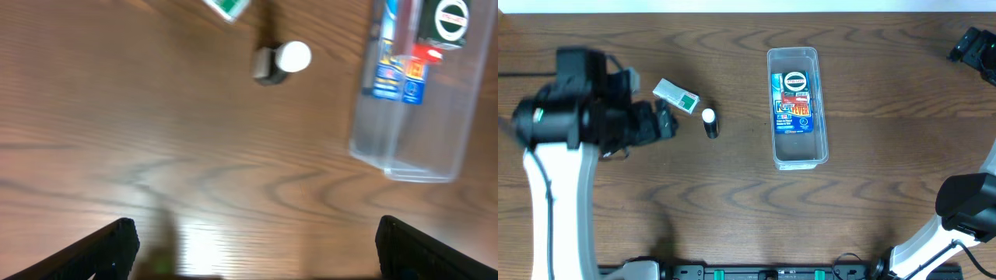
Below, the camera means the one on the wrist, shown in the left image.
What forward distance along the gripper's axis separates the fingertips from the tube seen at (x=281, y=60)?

20.8 cm

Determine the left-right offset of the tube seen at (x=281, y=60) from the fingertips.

3.3 cm to the right

